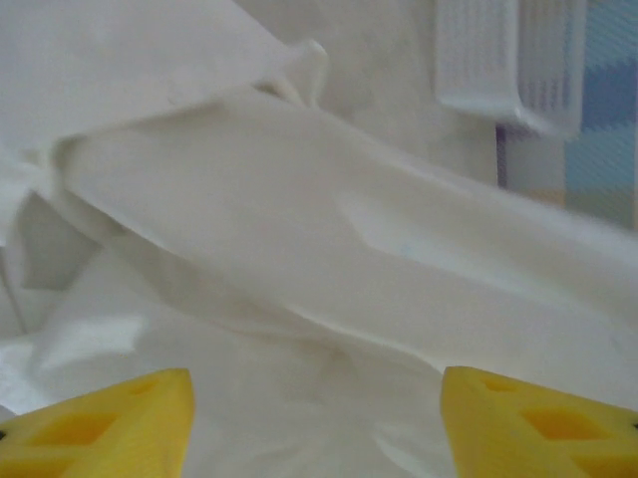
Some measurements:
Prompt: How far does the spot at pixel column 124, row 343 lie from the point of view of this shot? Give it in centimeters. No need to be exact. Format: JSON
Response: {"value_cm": 23}

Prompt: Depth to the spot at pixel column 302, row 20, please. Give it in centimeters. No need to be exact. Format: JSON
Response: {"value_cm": 32}

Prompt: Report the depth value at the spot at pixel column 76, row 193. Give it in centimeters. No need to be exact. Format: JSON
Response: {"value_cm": 21}

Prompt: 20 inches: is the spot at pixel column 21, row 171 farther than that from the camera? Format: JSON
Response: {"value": false}

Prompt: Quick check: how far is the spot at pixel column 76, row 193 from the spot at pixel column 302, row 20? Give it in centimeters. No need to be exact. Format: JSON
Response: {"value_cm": 22}

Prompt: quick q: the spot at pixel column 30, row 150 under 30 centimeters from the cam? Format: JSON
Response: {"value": true}

